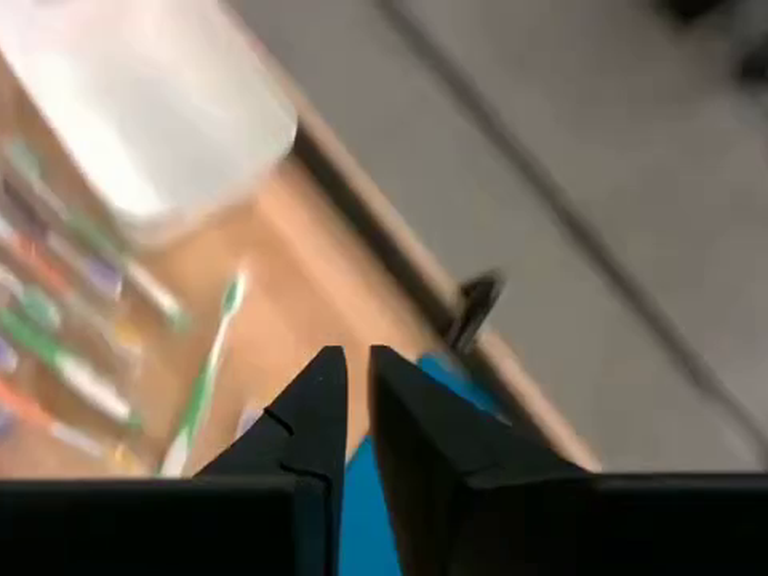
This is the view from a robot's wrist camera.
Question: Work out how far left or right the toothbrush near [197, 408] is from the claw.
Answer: left 9 cm

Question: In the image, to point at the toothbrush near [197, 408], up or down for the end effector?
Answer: down

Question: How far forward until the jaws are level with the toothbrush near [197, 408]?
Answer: approximately 21 cm

